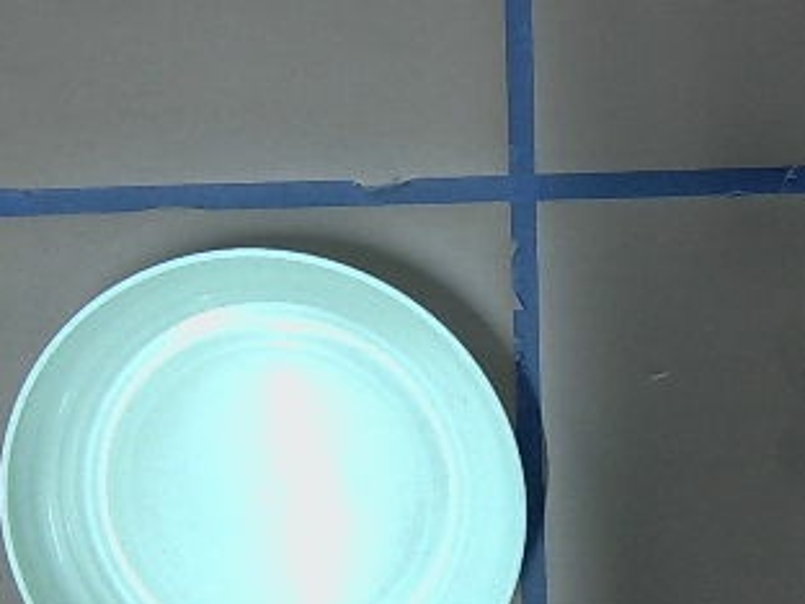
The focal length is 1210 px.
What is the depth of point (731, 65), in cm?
43.6
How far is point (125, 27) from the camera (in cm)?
43.7
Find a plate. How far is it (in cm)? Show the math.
Location: (256, 437)
Endpoints: (3, 448), (523, 547)
Span in the image = sqrt((523 - 3)**2 + (547 - 448)**2) = 529 px
True span ~ 19.8 cm
Distance from the camera = focal length * true span / span in the image = 1210 * 19.8 / 529 = 45.3 cm
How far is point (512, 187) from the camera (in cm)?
44.6
